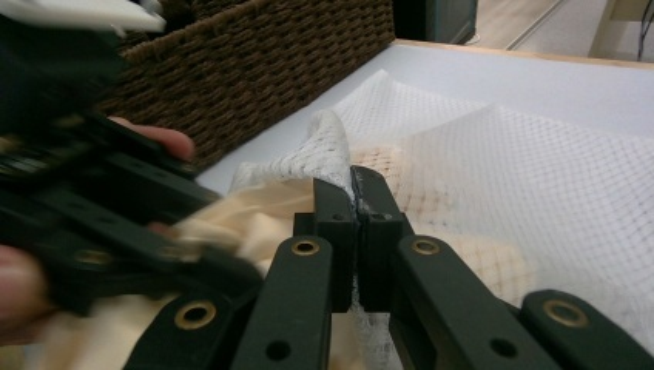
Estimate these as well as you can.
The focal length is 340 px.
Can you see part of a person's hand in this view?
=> Yes, some fingers are visible at the left side.
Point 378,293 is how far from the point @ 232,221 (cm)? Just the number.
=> 6.4
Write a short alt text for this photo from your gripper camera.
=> Black gripper jaws pinch a piece of white mesh material above a white table, with a brown woven basket behind.
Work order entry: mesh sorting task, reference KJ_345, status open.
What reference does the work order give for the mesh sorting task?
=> The work order gives the reference KJ_345.
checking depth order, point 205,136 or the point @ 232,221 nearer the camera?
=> point @ 232,221
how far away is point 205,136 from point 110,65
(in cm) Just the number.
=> 20.2
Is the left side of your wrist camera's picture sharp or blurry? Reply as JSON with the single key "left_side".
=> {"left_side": "blurry"}
